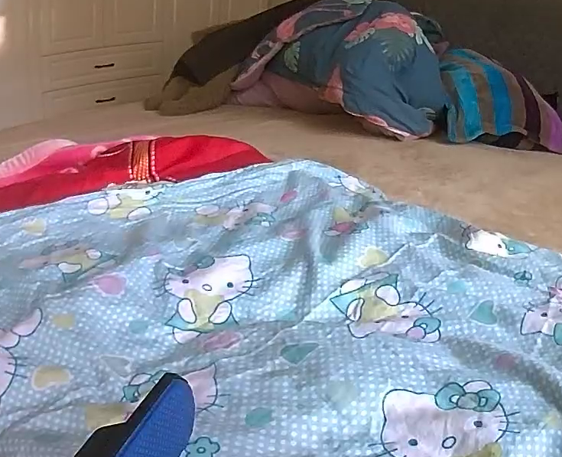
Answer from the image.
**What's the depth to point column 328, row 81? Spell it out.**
one hundred twenty-one centimetres

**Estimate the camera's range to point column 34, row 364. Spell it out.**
thirty-three centimetres

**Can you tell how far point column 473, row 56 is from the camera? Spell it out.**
one hundred thirty-three centimetres

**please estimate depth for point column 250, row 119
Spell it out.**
one hundred forty-five centimetres

